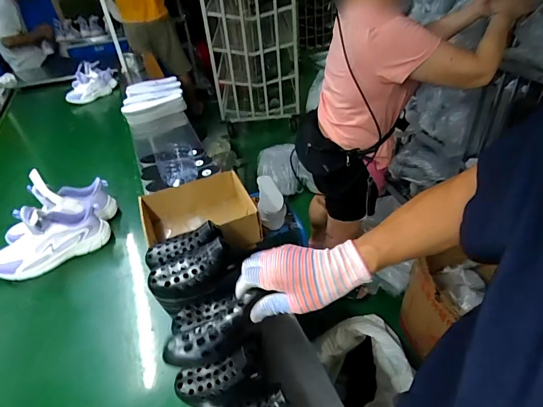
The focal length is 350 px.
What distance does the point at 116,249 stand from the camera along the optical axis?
1.027 m

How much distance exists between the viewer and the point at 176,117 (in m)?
1.576

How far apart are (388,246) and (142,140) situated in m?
1.406

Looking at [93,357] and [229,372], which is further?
[93,357]

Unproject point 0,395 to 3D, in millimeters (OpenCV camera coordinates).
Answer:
(-520, 370, 712)

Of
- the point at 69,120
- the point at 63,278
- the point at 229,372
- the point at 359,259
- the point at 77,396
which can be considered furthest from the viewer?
the point at 69,120

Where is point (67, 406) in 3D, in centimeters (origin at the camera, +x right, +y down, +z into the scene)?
(-38.5, 38.6, 69.4)

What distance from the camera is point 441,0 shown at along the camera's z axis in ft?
3.808

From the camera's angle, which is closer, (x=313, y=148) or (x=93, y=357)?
(x=93, y=357)

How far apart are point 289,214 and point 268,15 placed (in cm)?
187.0

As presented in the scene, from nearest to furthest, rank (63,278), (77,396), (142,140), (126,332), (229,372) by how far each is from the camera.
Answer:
1. (229,372)
2. (77,396)
3. (126,332)
4. (63,278)
5. (142,140)

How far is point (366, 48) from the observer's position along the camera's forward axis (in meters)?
0.831

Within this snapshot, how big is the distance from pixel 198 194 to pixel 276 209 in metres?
0.245

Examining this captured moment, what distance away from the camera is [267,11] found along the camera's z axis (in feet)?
7.885

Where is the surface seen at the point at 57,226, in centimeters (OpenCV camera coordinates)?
(-54.5, 6.0, 93.7)

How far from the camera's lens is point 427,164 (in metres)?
1.672

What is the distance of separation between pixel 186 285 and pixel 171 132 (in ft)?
3.788

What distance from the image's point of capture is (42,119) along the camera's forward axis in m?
1.922

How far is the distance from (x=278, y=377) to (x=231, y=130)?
2404mm

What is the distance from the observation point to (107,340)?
0.781 meters

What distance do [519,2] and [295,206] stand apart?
56.86 inches

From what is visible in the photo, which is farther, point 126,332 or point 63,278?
point 63,278

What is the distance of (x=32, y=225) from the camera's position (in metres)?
0.890
